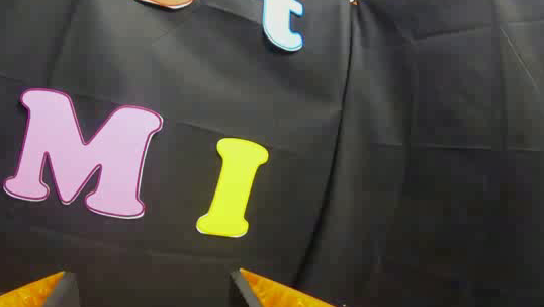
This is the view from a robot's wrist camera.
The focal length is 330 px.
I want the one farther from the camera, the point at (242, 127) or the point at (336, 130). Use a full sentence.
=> Checking the point at (242, 127) against the point at (336, 130), the farther from the camera turns out to be the point at (336, 130).
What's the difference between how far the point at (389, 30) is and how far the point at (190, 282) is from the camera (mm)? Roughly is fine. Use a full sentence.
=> How much farther the point at (389, 30) is than the point at (190, 282) from the camera: 228 millimeters.
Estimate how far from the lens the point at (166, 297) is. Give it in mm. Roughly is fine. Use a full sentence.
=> From the viewpoint of this photo, the point at (166, 297) is 799 millimeters away.
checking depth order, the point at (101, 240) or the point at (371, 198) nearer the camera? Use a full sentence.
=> Weighing the point at (101, 240) against the point at (371, 198) for camera distance, the nearer is the point at (101, 240).
